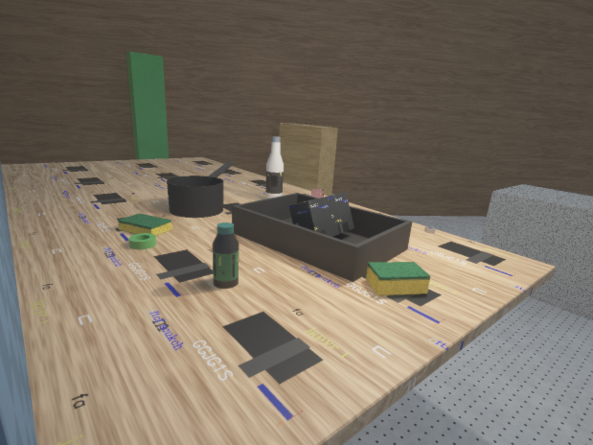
Along the optical axis, the box at pixel [324, 215] is offset behind the surface at [228, 231] by 23 cm.
Along the optical axis, the pot at pixel [196, 196] is offset behind the bottle at pixel [225, 257] by 39 cm.
Along the optical axis, the sponge at pixel [145, 224] is offset behind the surface at [218, 286] by 23 cm.
Along the optical axis, the surface at [543, 378] is offset behind the surface at [379, 242] by 86 cm.
